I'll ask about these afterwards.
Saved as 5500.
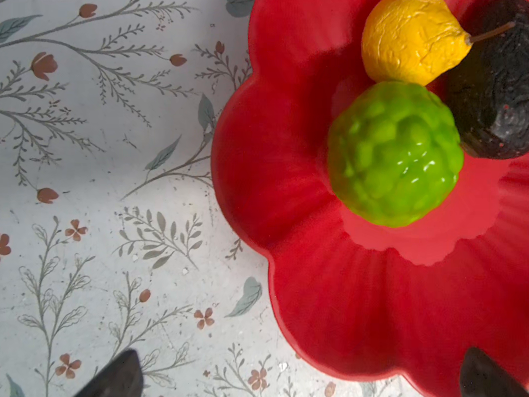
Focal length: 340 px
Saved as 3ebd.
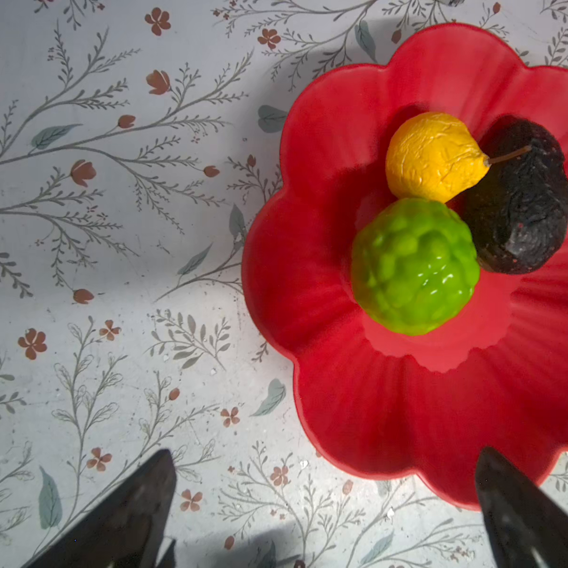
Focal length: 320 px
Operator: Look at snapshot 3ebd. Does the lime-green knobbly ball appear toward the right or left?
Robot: Right.
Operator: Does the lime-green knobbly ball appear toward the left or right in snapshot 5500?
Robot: Right.
